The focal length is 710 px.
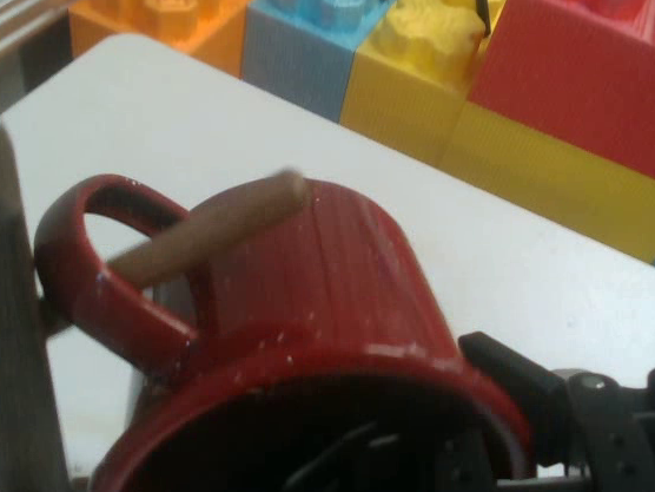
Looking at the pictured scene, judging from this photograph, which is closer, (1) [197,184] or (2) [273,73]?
(1) [197,184]

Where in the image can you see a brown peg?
(212, 238)

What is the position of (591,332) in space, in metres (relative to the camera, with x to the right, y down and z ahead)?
(0.199, 0.065, 0.537)

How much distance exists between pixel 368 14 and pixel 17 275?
0.861 meters

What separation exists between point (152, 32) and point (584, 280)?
0.542 metres

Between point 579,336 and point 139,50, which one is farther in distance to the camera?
point 139,50

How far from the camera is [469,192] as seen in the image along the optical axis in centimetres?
61.0

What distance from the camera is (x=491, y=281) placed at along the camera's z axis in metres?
0.551

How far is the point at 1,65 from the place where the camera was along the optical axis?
2.693ft

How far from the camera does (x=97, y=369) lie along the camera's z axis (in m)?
0.442

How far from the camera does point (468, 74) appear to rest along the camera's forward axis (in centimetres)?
88.0

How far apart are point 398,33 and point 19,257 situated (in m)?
0.801

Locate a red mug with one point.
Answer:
(318, 352)

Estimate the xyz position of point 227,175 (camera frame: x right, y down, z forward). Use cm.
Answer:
(-7.9, -5.6, 56.7)

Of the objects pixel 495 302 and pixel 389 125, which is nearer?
pixel 495 302

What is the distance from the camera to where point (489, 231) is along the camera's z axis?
58.5 cm

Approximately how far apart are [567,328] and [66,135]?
41.1cm

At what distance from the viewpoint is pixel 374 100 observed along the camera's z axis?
36.15 inches

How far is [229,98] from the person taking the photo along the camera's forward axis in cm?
62.6
